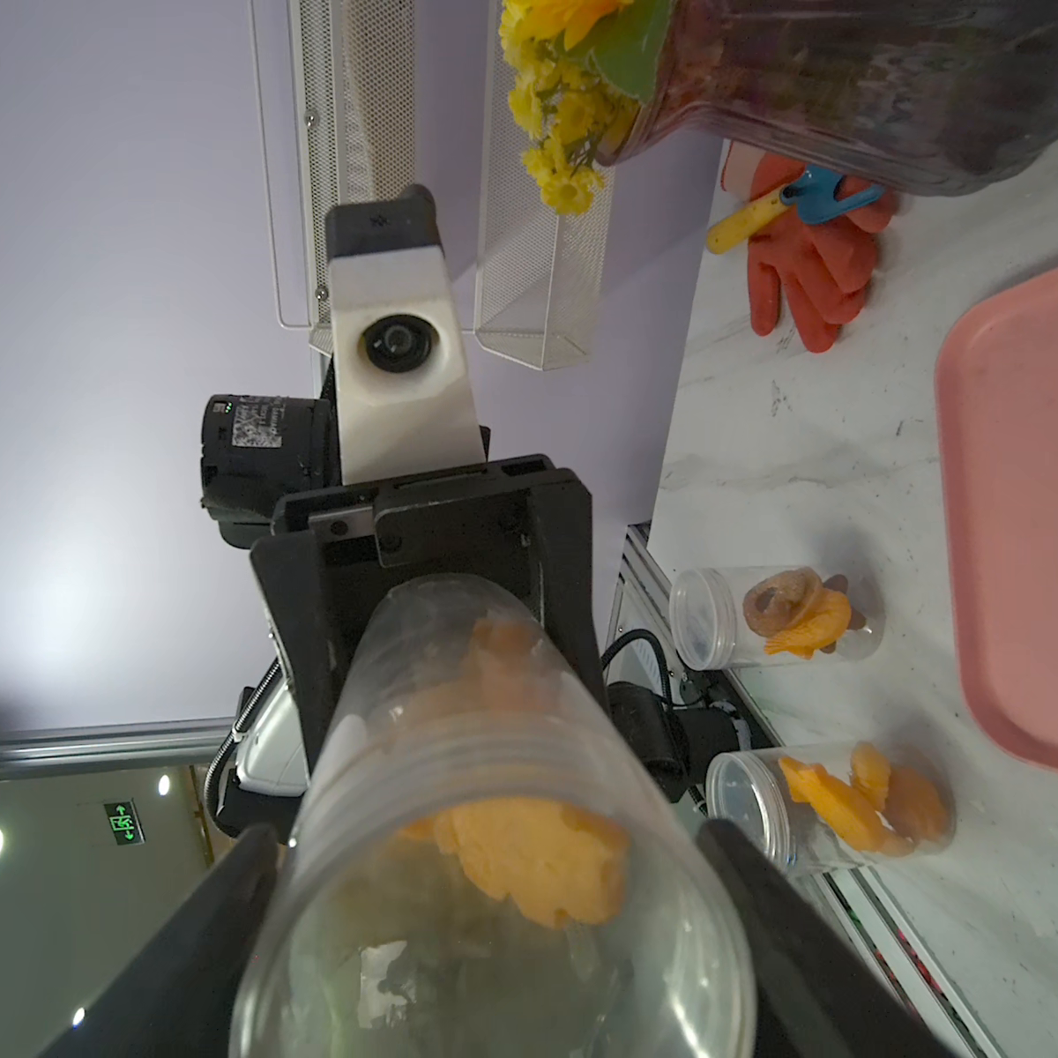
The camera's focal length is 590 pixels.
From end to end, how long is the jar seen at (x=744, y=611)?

5.1 in

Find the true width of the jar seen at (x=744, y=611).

2.6 in

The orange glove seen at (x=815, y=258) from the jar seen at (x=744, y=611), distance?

9.6 in

